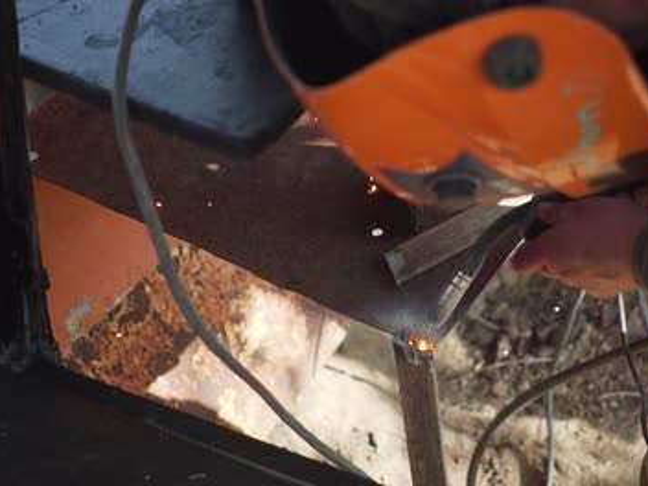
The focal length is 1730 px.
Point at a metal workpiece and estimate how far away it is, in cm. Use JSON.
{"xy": [266, 214], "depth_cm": 134.9}
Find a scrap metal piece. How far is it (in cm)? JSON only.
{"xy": [440, 242], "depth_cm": 130.6}
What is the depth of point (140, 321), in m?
1.604
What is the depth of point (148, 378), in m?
1.625
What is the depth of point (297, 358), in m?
1.805
